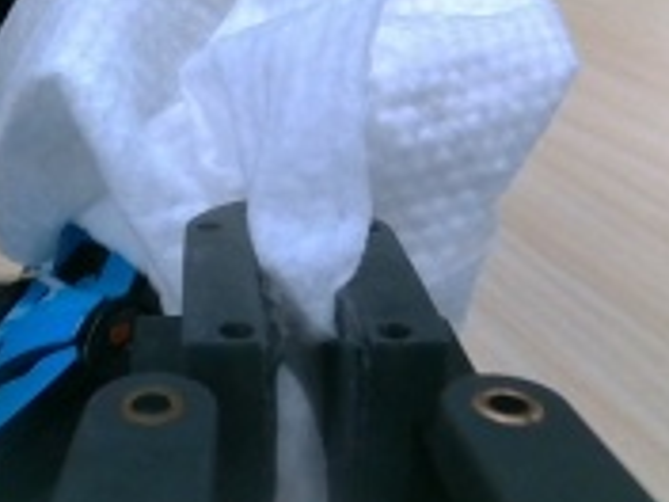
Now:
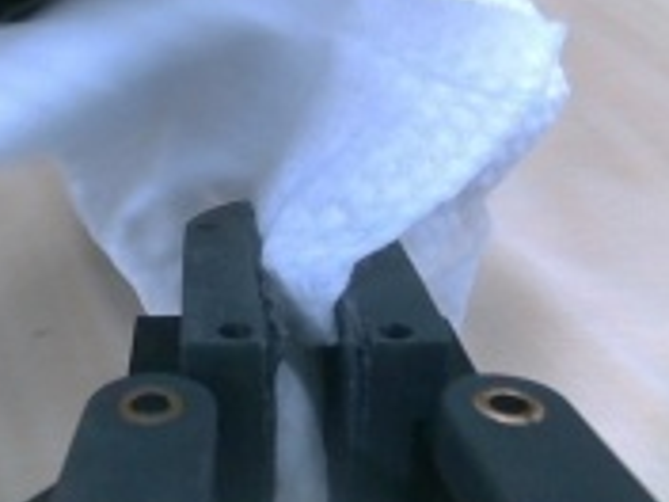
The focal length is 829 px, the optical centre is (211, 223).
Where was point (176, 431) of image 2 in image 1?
on the gripper
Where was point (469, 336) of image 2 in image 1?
out of view
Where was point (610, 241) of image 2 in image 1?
hidden
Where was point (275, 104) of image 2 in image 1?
hidden
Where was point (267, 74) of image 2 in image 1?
hidden
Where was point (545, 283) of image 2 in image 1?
out of view
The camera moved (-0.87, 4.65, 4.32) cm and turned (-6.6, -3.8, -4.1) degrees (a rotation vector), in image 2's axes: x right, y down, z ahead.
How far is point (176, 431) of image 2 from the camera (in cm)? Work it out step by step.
In image 1: it moves with the camera, so can't triangulate
Depth: about 6.6 cm
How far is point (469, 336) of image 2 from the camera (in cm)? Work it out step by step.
In image 1: out of view, so can't triangulate
Depth: about 16.6 cm
